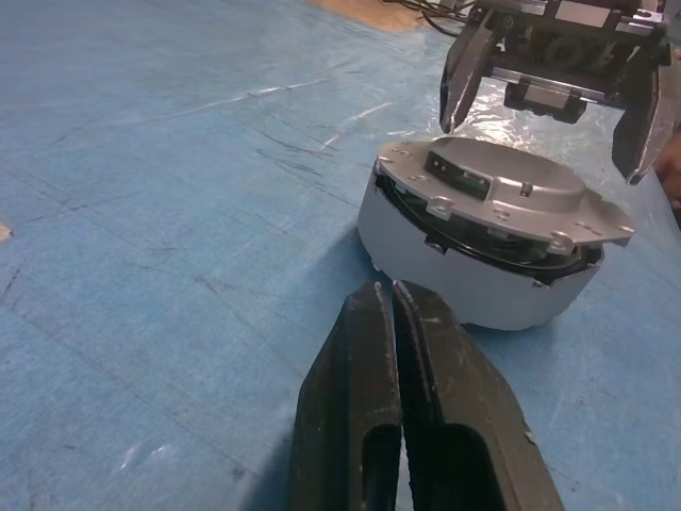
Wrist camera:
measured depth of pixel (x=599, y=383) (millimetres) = 153
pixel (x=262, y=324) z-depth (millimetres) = 136
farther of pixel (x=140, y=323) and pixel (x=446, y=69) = pixel (x=446, y=69)
